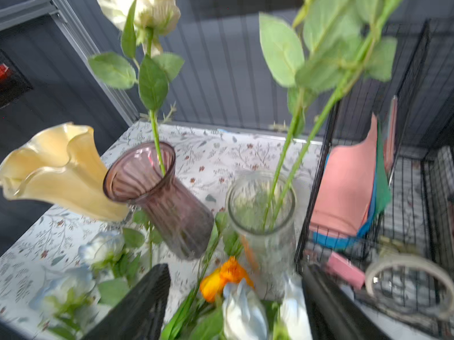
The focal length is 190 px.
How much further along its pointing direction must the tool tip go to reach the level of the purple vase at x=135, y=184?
17.4 centimeters
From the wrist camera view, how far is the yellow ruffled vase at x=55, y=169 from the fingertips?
32.0 centimeters
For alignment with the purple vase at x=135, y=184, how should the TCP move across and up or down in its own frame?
14.9 centimeters to the left, 6.1 centimeters down
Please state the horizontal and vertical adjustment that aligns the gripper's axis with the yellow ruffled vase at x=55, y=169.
26.2 centimeters to the left, 4.2 centimeters down
